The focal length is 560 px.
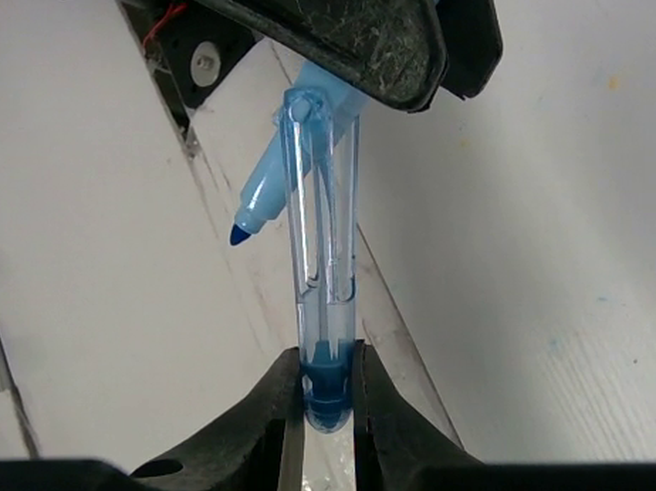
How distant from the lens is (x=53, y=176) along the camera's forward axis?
1.733ft

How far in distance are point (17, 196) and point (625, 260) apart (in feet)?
1.830

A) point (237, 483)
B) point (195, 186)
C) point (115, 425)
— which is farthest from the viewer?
point (115, 425)

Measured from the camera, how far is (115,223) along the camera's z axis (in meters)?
0.467

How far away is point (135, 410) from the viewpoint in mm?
457

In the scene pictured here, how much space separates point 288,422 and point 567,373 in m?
0.187

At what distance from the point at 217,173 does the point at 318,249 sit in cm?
26.8

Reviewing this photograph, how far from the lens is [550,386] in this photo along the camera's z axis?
24.6cm

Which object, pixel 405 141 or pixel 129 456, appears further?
pixel 129 456

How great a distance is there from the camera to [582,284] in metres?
0.237

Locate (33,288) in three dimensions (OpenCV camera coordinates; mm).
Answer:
(-291, 43, 562)

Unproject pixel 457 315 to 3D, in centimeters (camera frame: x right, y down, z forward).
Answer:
(6.5, 3.5, 27.5)

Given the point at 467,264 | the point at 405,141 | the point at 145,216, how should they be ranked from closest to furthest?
the point at 467,264 < the point at 405,141 < the point at 145,216

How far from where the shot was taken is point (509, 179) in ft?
0.845

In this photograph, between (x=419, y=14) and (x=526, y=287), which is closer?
(x=419, y=14)

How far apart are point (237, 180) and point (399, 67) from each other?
280 millimetres

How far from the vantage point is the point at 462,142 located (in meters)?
0.272

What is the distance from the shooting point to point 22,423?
1.900 feet

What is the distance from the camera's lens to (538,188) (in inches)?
9.80

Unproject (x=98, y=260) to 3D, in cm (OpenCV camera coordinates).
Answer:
(-19.6, 1.3, 48.6)

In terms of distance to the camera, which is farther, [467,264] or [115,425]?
[115,425]

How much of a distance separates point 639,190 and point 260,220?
0.169 meters

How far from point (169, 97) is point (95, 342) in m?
0.225
